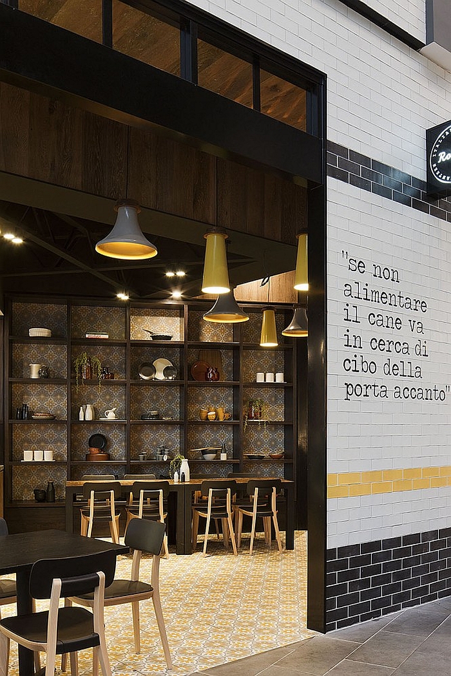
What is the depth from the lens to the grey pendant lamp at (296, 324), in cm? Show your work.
Edge pixels: (296, 305), (296, 338)
True span parallel to the image plane ≈ 36.5 cm
Span in pixels = 338 - 305 = 33 px
Focal length ≈ 720 px
Depth = focal length × true span / span in pixels = 720 × 36.5 / 33 = 796.4 cm
